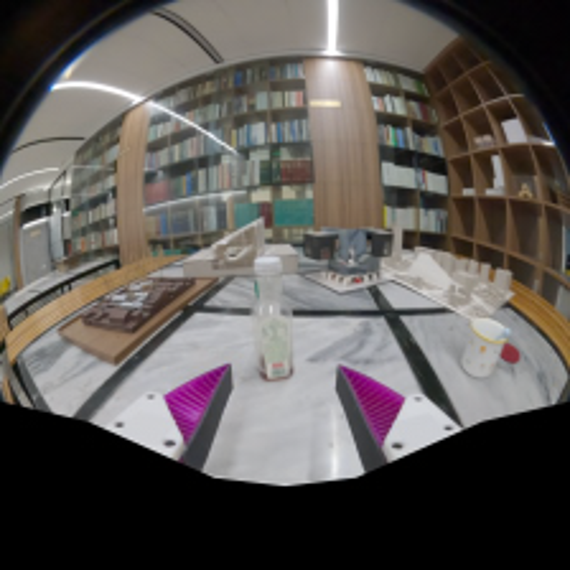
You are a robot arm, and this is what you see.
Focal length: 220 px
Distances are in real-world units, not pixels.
1. how far away is pixel (276, 222) from pixel (466, 209)
97.5 inches
2. Report the point-to-point distance between pixel (291, 260) and pixel (321, 382).
28.1 inches
3. What's the camera depth reading for pixel (314, 204)?
89.8 inches
4. Which is closer to the camera if you compare pixel (321, 382) and pixel (276, 222)?
Pixel (321, 382)
